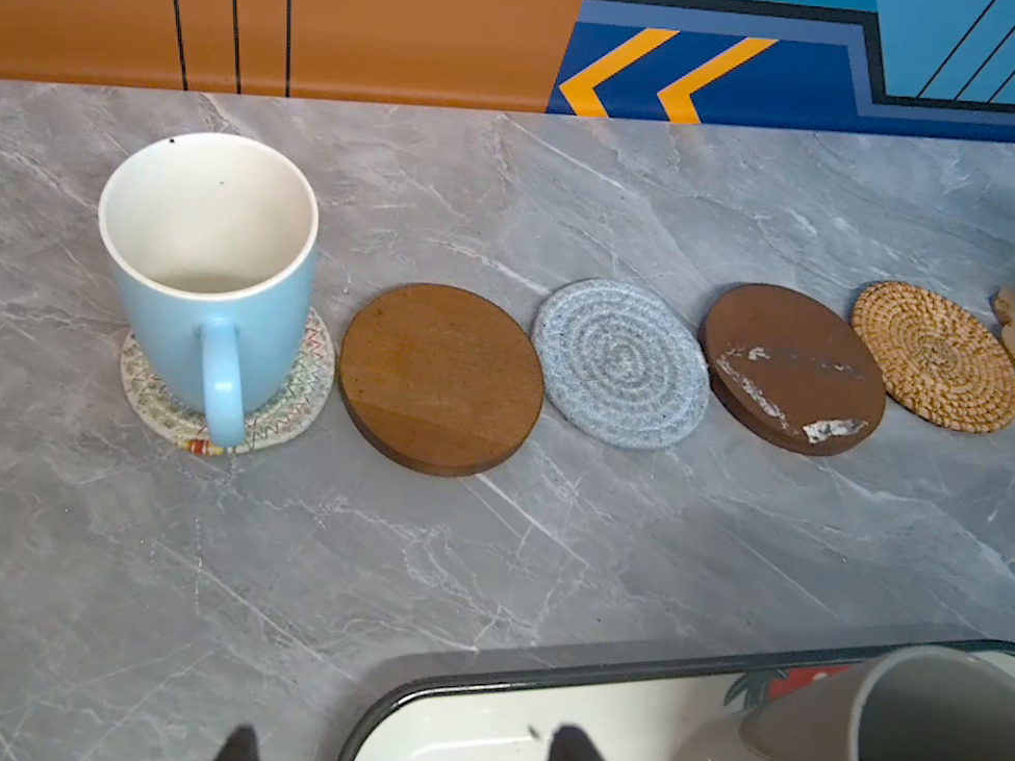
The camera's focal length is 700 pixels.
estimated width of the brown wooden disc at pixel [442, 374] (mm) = 108
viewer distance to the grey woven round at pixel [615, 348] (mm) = 403
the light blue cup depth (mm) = 310
